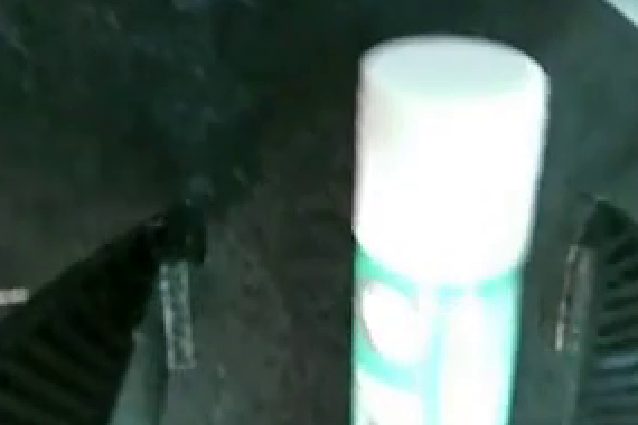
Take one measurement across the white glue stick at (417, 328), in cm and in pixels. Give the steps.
Actual span ≈ 2.1 cm
Edge pixels: (353, 324), (516, 335)
Apparent span = √((516 - 353)² + (335 - 324)²) = 163 px
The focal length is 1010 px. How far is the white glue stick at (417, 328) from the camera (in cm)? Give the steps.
Distance from the camera = focal length · actual span / apparent span = 1010 · 2.1 / 163 = 13.0 cm
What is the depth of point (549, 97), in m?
0.15
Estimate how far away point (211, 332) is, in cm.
15.8
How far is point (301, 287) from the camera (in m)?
0.16
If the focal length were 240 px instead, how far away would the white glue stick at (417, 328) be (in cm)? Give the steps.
Distance from the camera = focal length · actual span / apparent span = 240 · 2.1 / 163 = 3.1 cm
